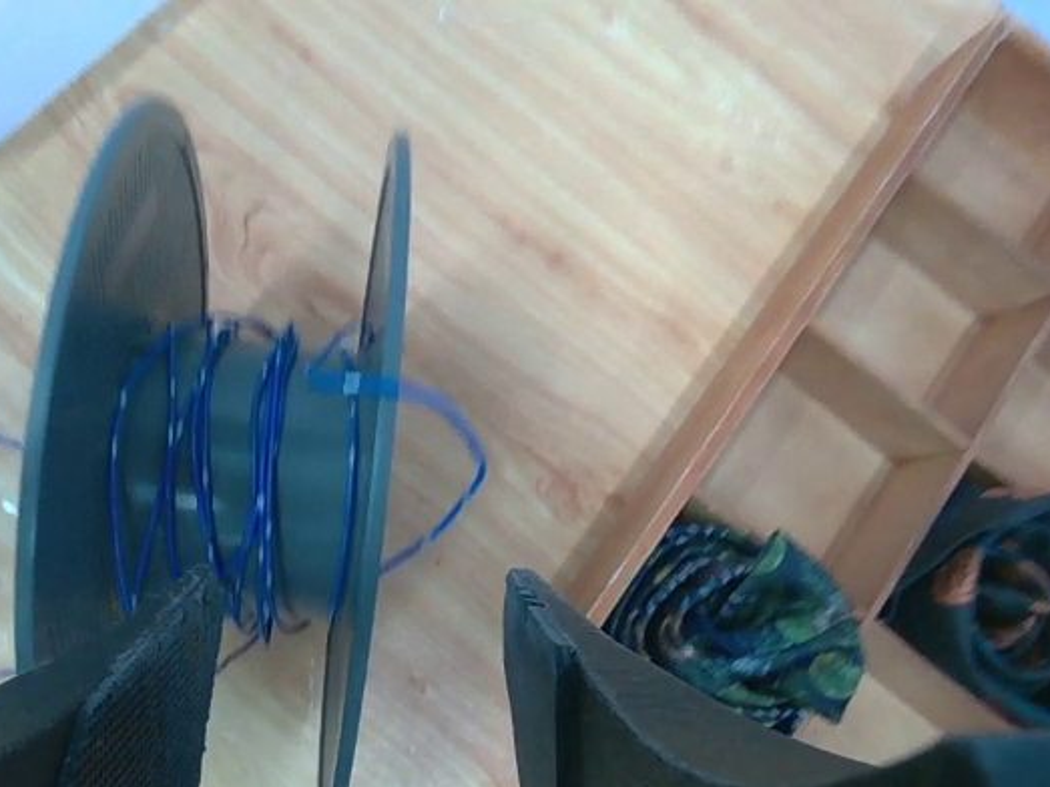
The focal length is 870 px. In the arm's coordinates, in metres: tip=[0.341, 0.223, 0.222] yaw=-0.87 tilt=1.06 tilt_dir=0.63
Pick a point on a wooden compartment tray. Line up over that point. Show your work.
Wooden compartment tray: pixel (1000, 332)
Spot straight below the gripper: (326, 618)
Gap right in the image ≈ 0.291 m
Gap up in the image ≈ 0.125 m
Image right, in the arm's axes = (cos(yaw), sin(yaw)) = (cos(-0.87), sin(-0.87)) = (0.645, -0.764)
Image up, in the arm's axes = (-sin(yaw), cos(yaw)) = (0.764, 0.645)
Move = gap right * image right + gap up * image up = 0.291 * (0.645, -0.764) + 0.125 * (0.764, 0.645) = (0.283, -0.142) m
New position = tip + move = (0.341, 0.223) + (0.283, -0.142) = (0.624, 0.081) m
Distance to move = sqrt(0.283^2 + (-0.142)^2) = 0.317 m
Already lined up (within 0.02 m)? 0.317 >= 0.02, so no
